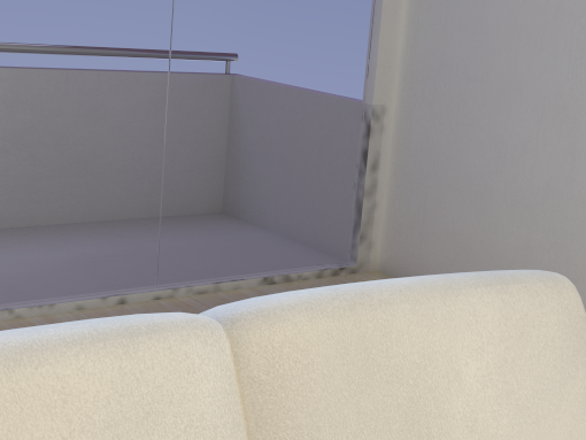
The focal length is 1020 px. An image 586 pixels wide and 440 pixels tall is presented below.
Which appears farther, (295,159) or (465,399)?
(295,159)

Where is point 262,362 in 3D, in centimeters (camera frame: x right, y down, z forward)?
(-4, 17, 121)

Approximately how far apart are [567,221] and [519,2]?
879 mm

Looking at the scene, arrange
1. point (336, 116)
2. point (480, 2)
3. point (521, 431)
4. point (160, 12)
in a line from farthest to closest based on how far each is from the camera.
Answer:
point (336, 116) → point (480, 2) → point (160, 12) → point (521, 431)

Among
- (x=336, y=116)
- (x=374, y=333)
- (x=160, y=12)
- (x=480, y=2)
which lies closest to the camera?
(x=374, y=333)

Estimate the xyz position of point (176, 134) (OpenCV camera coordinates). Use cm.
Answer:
(-45, -33, 396)

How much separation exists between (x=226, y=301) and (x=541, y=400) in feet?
8.92

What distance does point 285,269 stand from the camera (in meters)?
4.44

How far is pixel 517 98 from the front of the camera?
3982 millimetres

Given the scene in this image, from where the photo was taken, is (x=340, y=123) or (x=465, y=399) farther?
(x=340, y=123)

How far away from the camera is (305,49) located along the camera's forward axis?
13.9 ft

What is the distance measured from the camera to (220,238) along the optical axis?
419 cm

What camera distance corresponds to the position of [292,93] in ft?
13.9

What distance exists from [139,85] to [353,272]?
1391 millimetres

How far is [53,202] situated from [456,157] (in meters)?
1.66

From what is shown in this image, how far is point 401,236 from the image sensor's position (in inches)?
180

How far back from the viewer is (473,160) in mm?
4196

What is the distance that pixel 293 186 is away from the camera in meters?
4.36

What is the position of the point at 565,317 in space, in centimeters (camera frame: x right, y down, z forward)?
(41, 15, 152)

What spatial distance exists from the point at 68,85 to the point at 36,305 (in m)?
0.80

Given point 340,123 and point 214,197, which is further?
point 340,123

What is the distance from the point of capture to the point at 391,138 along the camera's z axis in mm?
4593

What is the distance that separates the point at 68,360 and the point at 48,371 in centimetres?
2
